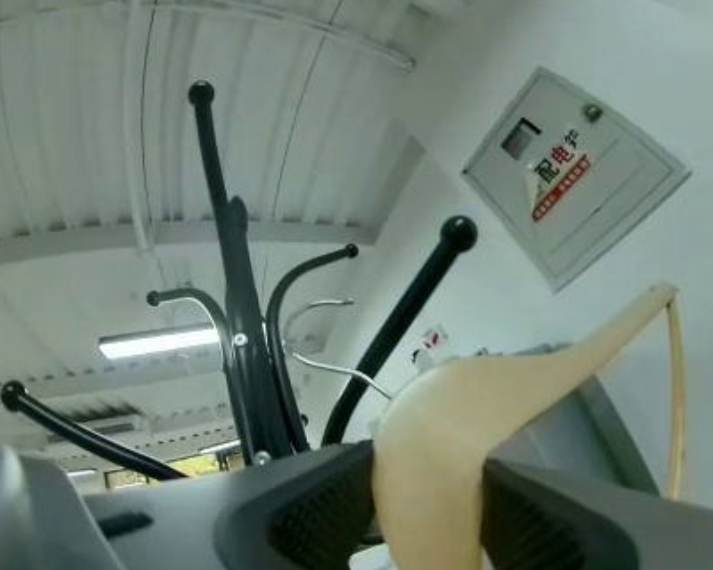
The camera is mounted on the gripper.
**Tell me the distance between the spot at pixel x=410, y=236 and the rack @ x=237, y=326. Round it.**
Approximately 5 feet

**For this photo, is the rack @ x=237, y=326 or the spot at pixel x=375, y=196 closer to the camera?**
The rack @ x=237, y=326

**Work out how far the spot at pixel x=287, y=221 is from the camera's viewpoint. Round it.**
Approximately 6 feet

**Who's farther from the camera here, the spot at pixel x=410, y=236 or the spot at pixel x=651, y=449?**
The spot at pixel x=410, y=236

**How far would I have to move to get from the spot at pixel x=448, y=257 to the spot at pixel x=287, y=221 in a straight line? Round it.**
Approximately 6 feet

